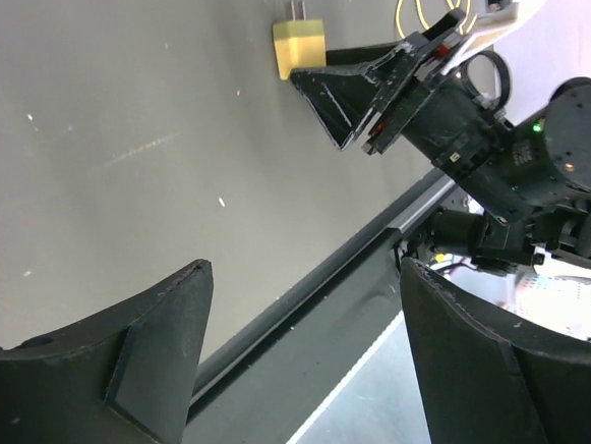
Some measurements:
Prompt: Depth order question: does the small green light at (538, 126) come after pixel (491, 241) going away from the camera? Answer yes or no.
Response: No.

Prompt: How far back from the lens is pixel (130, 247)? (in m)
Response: Maybe 0.283 meters.

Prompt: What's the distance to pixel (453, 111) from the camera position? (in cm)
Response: 26.9 centimeters.

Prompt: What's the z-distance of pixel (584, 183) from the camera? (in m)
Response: That's 0.200 meters.

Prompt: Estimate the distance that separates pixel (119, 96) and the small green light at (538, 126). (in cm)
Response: My estimate is 25.5 centimeters.

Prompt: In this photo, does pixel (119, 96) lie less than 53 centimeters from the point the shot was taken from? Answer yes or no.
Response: Yes.

